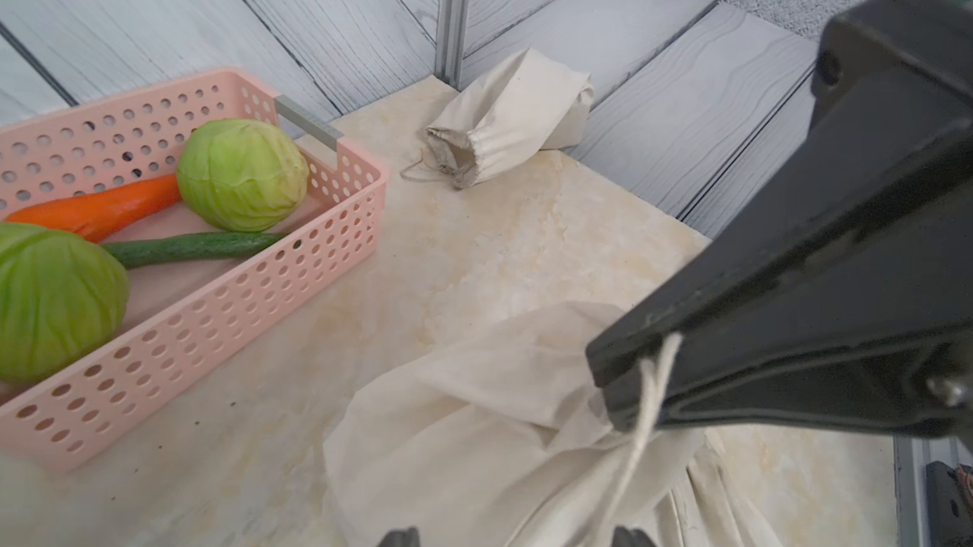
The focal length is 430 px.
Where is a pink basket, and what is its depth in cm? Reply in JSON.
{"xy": [198, 306], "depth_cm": 26.6}
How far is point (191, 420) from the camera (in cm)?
28.8
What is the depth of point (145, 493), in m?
0.259
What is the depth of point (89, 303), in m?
0.266
